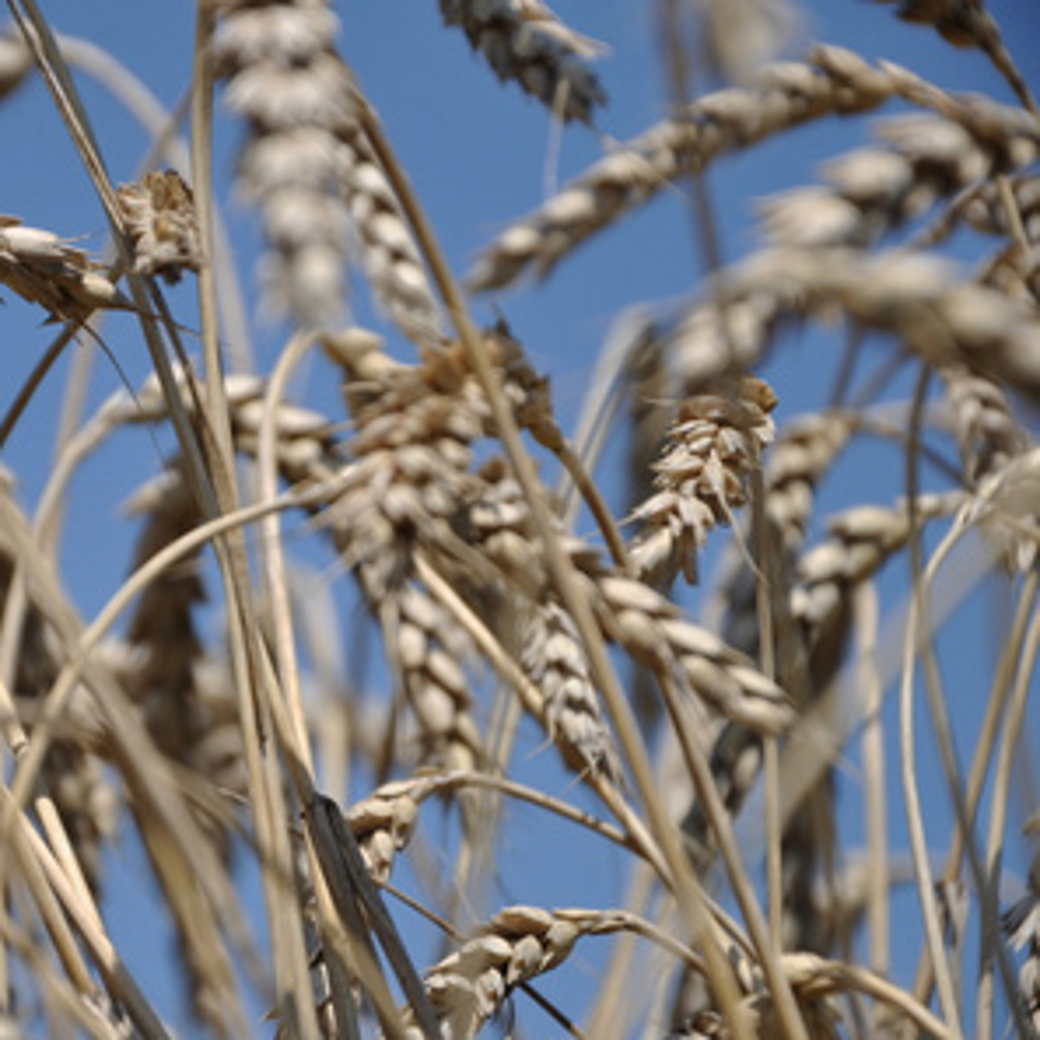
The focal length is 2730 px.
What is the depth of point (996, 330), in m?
0.300
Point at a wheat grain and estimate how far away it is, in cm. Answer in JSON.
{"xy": [723, 138], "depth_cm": 42.5}
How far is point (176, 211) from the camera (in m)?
0.426
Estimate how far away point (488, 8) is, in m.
0.454
